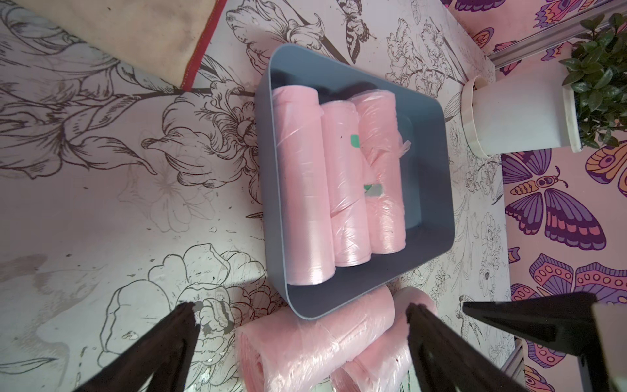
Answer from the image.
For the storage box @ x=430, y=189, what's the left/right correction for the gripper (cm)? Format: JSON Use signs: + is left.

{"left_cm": -18}

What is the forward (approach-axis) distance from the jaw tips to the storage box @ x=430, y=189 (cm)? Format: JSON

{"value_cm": 22}

